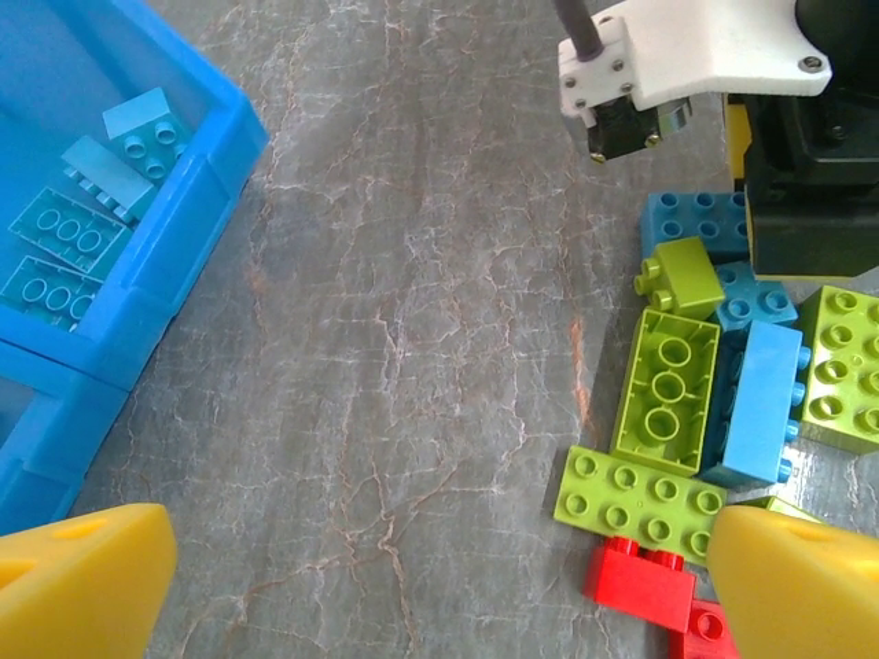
If this photo were flipped horizontally, left to right, would the light blue brick at (x=80, y=236) be on the left or right side of the lime green brick at (x=679, y=282)?
Right.

Which way should the lime green brick at (x=679, y=282) slide to get closer to the centre of the photo, right or left?
Left.

If the light blue brick at (x=80, y=236) were pushed to the right in the image, would it end up nearer the photo's centre?
Yes.

